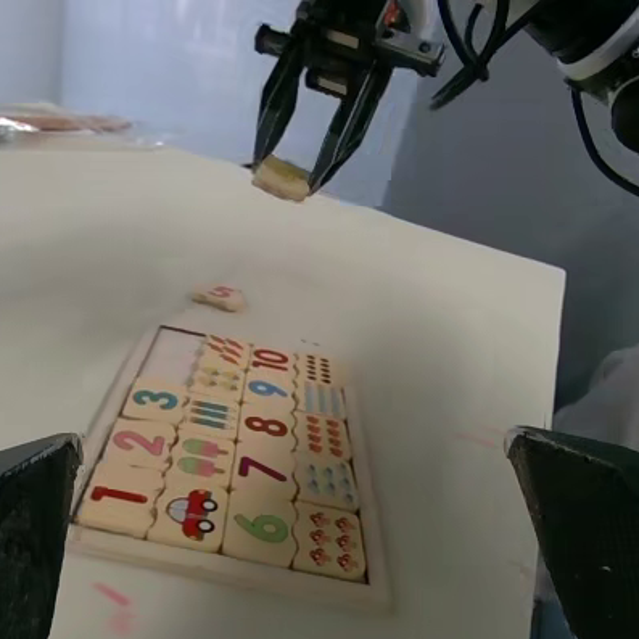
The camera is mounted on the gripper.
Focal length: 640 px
Report the depth value at the puzzle board seen at column 224, row 475. Measure in inches. -> 10.7
the tile seen at column 137, row 443, width
Measure in inches. -> 1.0
The puzzle board seen at column 224, row 475 is how far from the tile seen at column 137, row 443 in inches? -> 1.6
